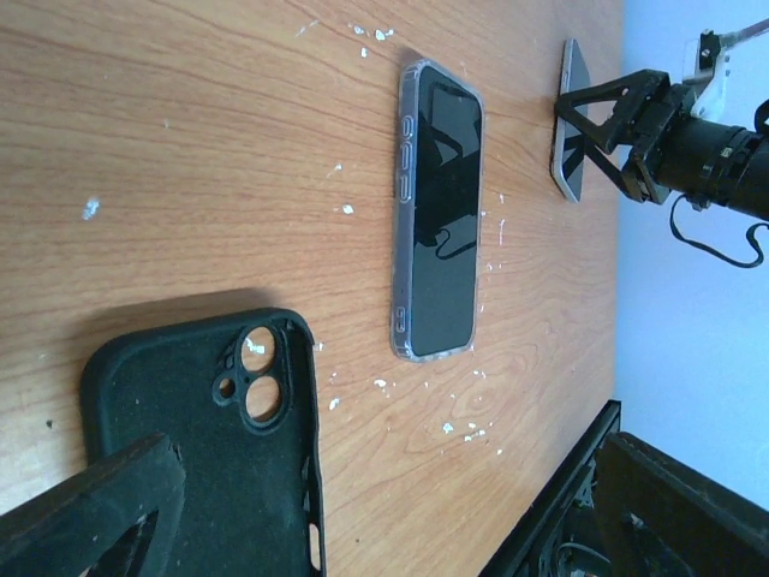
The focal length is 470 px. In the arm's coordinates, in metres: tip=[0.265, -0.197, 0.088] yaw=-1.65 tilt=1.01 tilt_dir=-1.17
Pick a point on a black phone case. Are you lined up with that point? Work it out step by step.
Black phone case: pixel (252, 489)
Going straight down, the gripper lands at: (176, 403)
Offset right in the picture ≈ 0.028 m
Offset up in the picture ≈ -0.037 m
Picture right, in the arm's axes = (cos(yaw), sin(yaw)) = (cos(-1.65), sin(-1.65)) = (-0.079, -0.997)
Picture up, in the arm's axes = (-sin(yaw), cos(yaw)) = (0.997, -0.079)
Move = offset right * picture right + offset up * picture up = 0.028 * (-0.079, -0.997) + (-0.037) * (0.997, -0.079) = (-0.039, -0.025) m
Target = tip + move = (0.265, -0.197) + (-0.039, -0.025) = (0.226, -0.222) m
Length of the move = sqrt((-0.039)^2 + (-0.025)^2) = 0.046 m
Lined up (within 0.02 m)? 0.046 >= 0.02, so no
